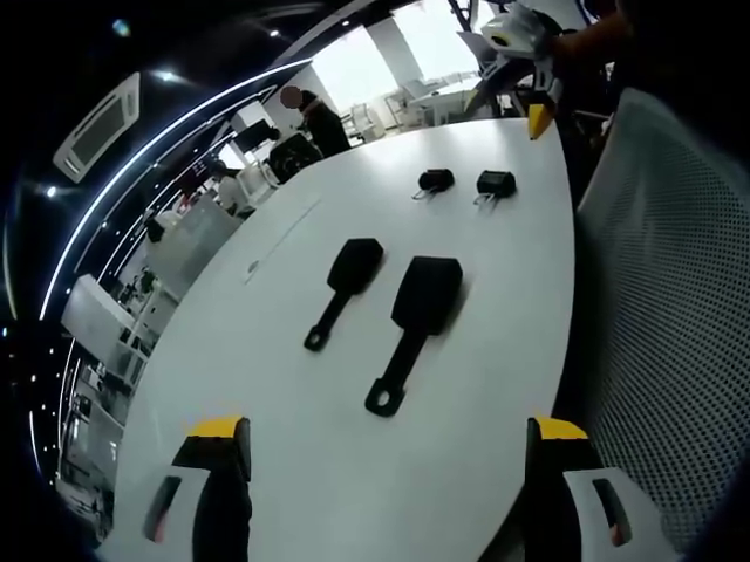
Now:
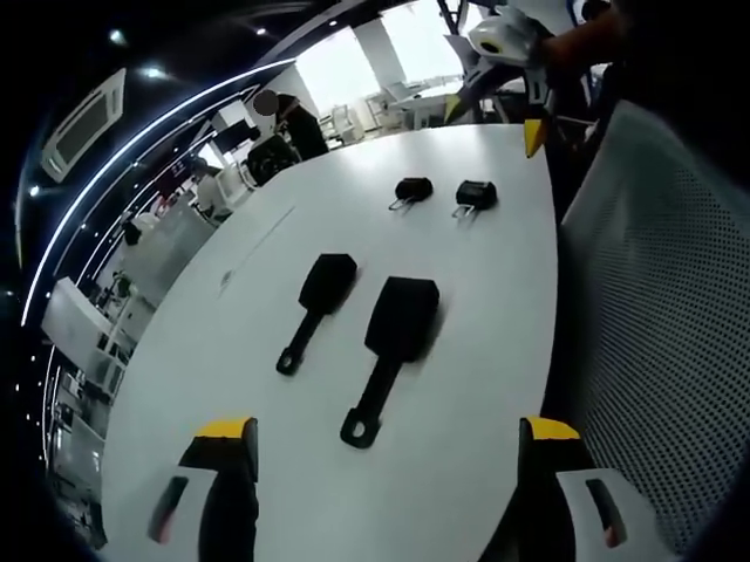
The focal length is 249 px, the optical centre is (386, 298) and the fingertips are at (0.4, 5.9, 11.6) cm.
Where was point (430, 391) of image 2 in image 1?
[454, 362]
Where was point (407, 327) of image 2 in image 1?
[432, 301]
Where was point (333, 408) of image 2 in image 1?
[358, 379]
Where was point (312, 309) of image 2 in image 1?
[340, 290]
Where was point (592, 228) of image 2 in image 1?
[606, 213]
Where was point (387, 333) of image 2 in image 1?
[412, 308]
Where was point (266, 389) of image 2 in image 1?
[292, 366]
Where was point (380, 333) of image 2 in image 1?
[405, 308]
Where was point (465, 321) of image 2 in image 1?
[488, 299]
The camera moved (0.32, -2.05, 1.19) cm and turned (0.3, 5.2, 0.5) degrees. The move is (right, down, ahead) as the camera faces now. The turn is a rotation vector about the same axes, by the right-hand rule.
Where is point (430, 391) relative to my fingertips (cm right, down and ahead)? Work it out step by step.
Match in image 1: (454, 362)
Lens distortion: too large to triangulate
Estimated depth ≈ 18.5 cm
Right of the camera ≈ 3.5 cm
Down from the camera ≈ 7.4 cm
Offset = (right, down, depth) - fingertips = (3.5, 7.4, 18.5) - (0.4, 5.9, 11.6) = (3.1, 1.5, 6.9) cm
Between the fingers? no
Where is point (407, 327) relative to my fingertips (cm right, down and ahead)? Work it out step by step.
Match in image 1: (432, 301)
Lens distortion: small
With the camera's turn undone = (432, 301) rotated by (-0.3, -5.2, -0.5) degrees = (409, 302)
Disparity in y = 302 - 327 = -25 px
Pixels from centre = 302 - 298 = 4 px
Depth = (focal length * move down - pixels from centre * move ahead) / disparity = (249 * (-2.05) - 4 * 1.19) / (-25) = (-510.45 - 4.76) / (-25) = -515.21 / (-25) = 20.6 cm
Right of the camera = (x - centre x) * depth / focal length = (407 - 386) * 20.6 / 249 = 1.7 cm
Down from the camera = (y - centre y) * depth / focal length = (327 - 298) * 20.6 / 249 = 2.4 cm
Offset = (right, down, depth) - fingertips = (1.7, 2.4, 20.6) - (0.4, 5.9, 11.6) = (1.3, -3.5, 9.0) cm
Between the fingers? no
